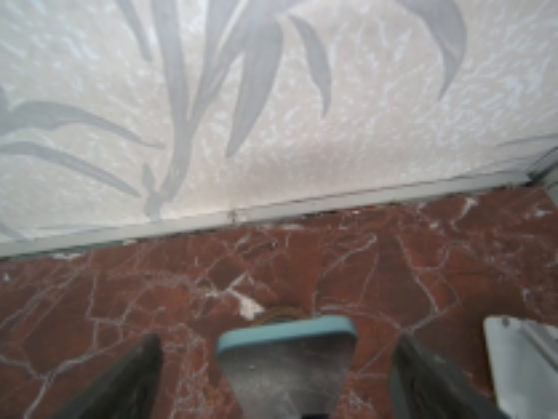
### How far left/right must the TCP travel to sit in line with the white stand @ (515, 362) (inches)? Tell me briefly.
Best guess: 9.7 inches to the right.

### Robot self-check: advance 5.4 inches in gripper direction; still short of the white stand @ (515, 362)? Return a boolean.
False

